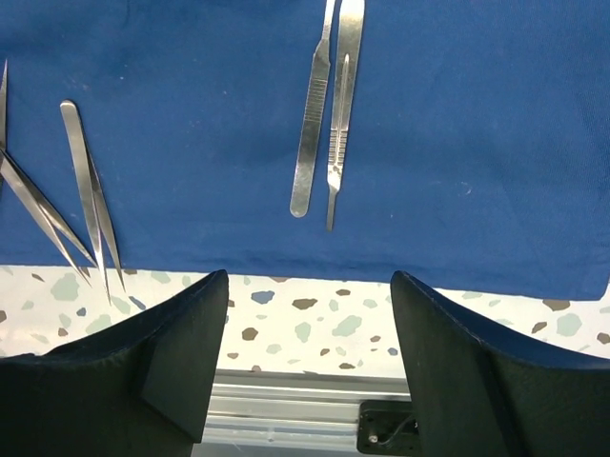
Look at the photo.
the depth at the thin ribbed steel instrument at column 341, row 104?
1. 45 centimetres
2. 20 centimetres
2

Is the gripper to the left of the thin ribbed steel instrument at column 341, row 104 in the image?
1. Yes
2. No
1

